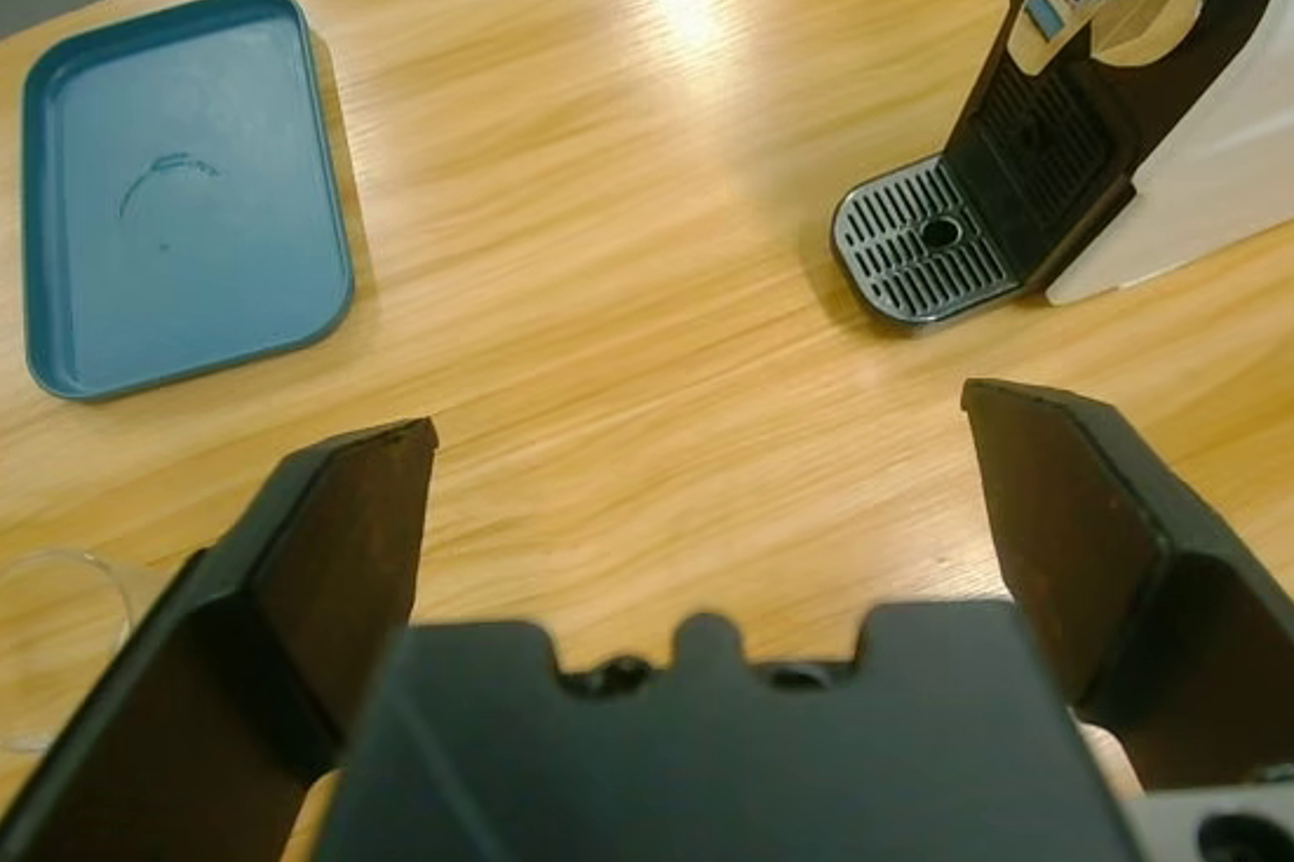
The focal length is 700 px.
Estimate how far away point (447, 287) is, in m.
0.374
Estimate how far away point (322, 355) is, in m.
0.364
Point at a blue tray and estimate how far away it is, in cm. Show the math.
Location: (182, 207)
Edge pixels: (24, 221), (328, 164)
Apparent size = √((328 - 24)² + (221 - 164)²) = 309 px
True size ≈ 16.8 cm
Distance from the camera = focal length · true size / apparent size = 700 · 16.8 / 309 = 38.1 cm
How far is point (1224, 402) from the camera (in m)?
0.358
